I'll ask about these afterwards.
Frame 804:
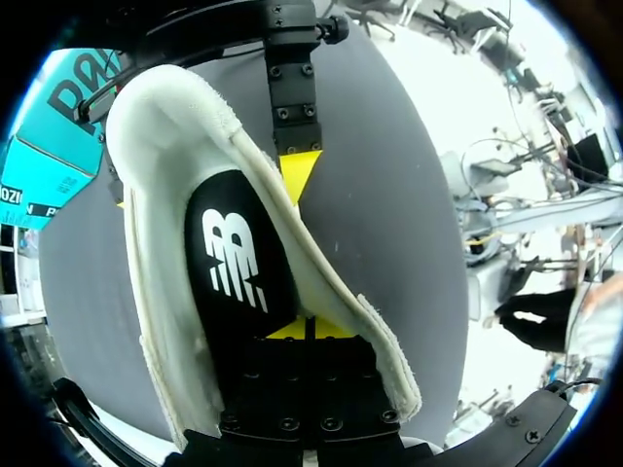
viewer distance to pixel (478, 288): 63.9 cm
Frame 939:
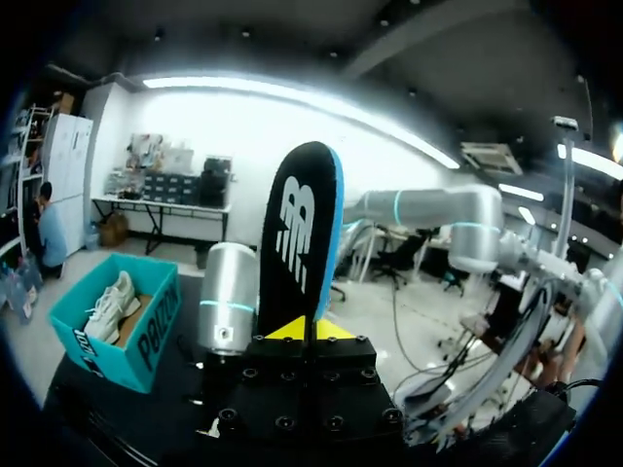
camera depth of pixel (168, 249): 252.6 cm
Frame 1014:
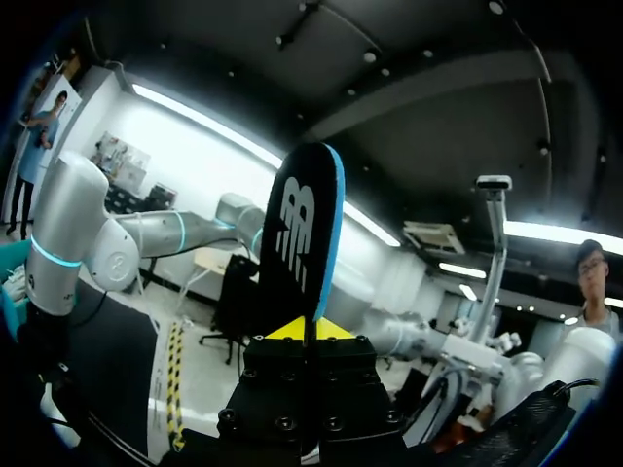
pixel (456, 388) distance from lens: 30.1 cm
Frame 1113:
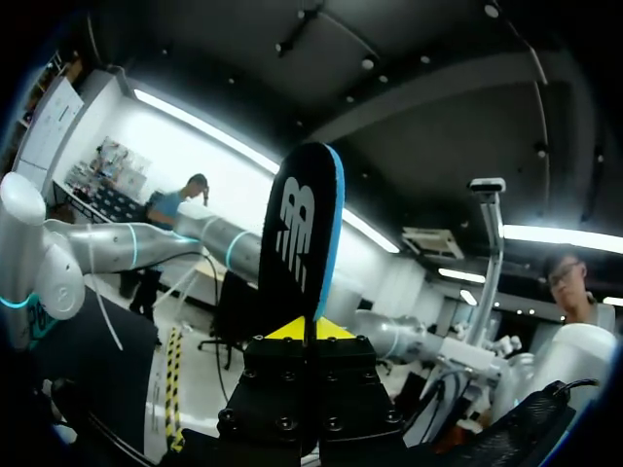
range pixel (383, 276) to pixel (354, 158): 283.6 cm
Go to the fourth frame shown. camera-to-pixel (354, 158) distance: 318.8 cm
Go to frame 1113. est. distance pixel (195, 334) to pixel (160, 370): 93.9 cm
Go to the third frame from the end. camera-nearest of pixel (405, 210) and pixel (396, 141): Pixel (405, 210)
